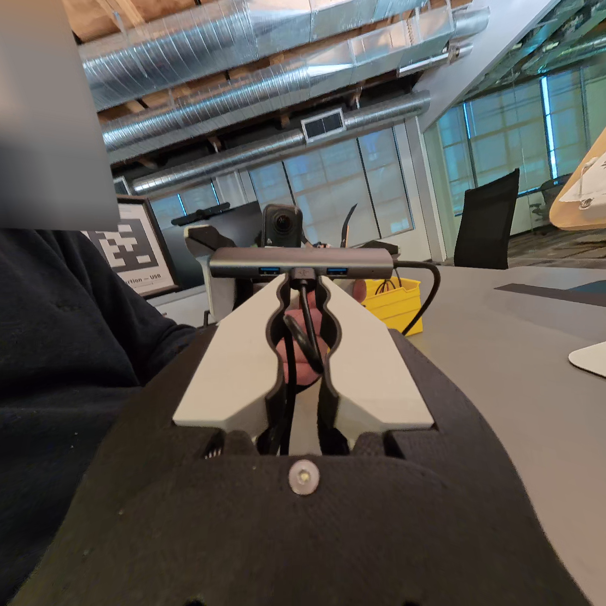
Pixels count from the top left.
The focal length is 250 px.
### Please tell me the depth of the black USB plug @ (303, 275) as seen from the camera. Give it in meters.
That's 0.146 meters.

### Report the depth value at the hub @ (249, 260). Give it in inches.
The hub @ (249, 260) sits about 6.1 inches away.

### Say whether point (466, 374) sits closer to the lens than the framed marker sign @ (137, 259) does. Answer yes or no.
Yes.

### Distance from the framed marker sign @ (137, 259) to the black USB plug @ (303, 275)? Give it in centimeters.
Looks like 77.7 centimeters.

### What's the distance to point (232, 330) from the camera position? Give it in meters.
I'd estimate 0.093 meters.

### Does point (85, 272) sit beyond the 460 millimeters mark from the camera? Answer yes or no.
No.

